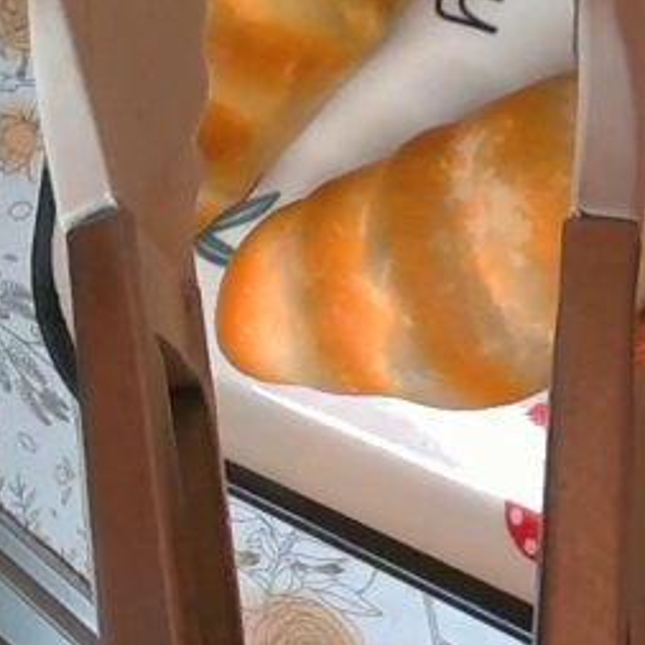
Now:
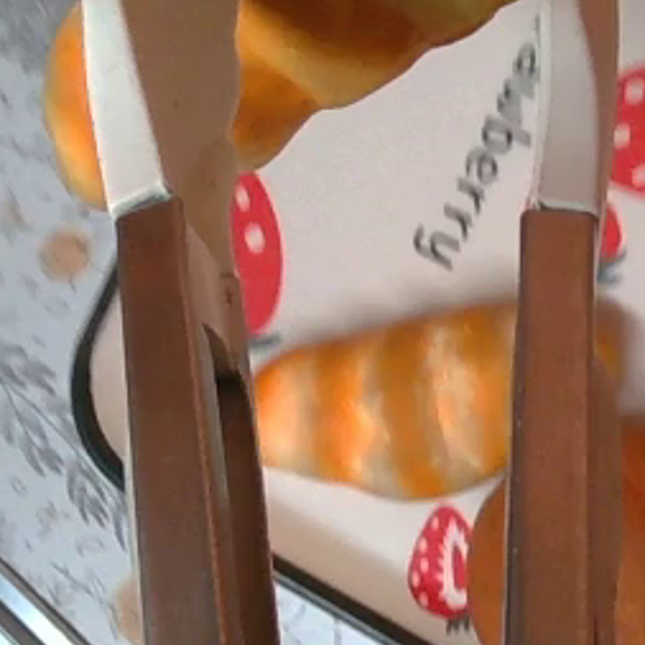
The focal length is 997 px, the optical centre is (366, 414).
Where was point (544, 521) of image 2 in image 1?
moved
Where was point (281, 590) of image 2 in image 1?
[344, 544]
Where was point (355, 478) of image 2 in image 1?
[383, 386]
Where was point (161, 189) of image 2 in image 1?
moved
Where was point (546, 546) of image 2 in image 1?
moved
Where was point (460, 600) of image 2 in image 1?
hidden
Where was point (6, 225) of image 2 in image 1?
out of view
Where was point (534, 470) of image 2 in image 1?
moved
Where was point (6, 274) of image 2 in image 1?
out of view
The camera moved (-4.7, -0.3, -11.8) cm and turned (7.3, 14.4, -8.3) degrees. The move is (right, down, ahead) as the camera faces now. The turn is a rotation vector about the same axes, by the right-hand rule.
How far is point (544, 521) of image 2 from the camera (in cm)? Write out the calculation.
In image 1: it moved, so can't triangulate
Depth ≈ 8.0 cm
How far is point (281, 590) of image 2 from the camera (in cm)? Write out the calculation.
In image 1: (344, 544)
Lens distortion: small
Without the rotation = (344, 544) rotated by (-7.3, -14.4, 8.3) degrees = (53, 661)
Disparity in x = 53 − 281 = -228 px
Pixels from centre = 53 − 366 = -313 px
Depth = (focal length × move right − pixels from centre × move ahead) ÷ disparity = (997 × (-4.7) − (-313) × (-11.8)) ÷ (-228) = (-4685.9 − 3693.4) ÷ (-228) = -8379.3 ÷ (-228) = 36.8 cm
